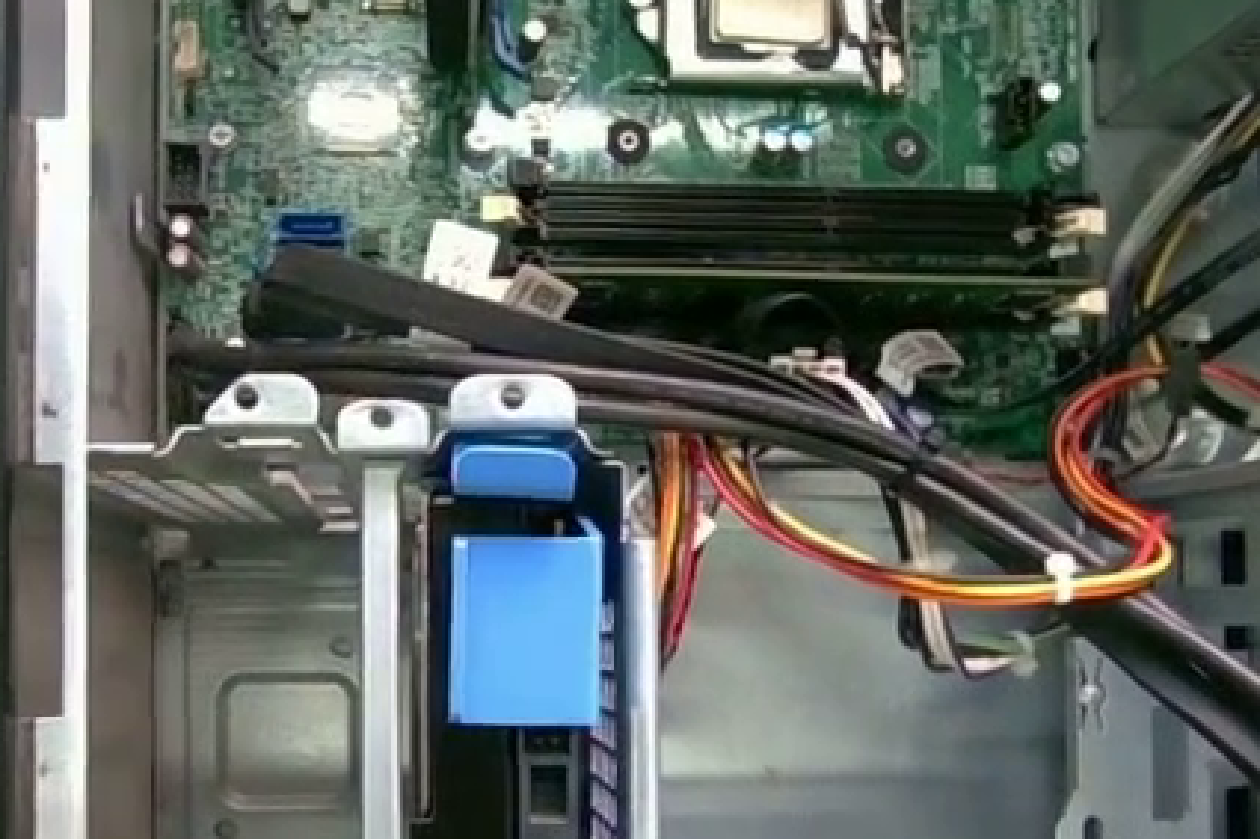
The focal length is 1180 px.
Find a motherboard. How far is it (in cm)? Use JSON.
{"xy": [763, 102], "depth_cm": 31.0}
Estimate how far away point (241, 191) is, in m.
0.301
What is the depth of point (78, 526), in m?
0.150
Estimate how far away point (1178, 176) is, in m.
0.309
